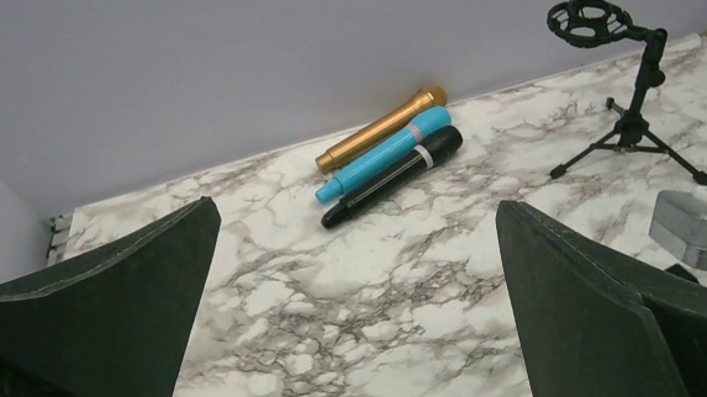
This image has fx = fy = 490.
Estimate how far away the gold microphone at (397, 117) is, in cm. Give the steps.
Physical span ≈ 23.2 cm
Opposite edges: (317, 165), (443, 90)
Apparent span = √((443 - 317)² + (165 - 90)²) = 147 px
Distance from the camera = focal length · physical span / apparent span = 490 · 23.2 / 147 = 77.3 cm
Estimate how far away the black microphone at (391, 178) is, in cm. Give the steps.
Physical span ≈ 23.5 cm
Opposite edges: (322, 224), (460, 133)
Apparent span = √((460 - 322)² + (224 - 133)²) = 165 px
Distance from the camera = focal length · physical span / apparent span = 490 · 23.5 / 165 = 69.8 cm
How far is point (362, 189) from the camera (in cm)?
64.5
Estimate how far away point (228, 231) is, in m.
0.660
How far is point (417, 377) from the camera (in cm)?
49.4
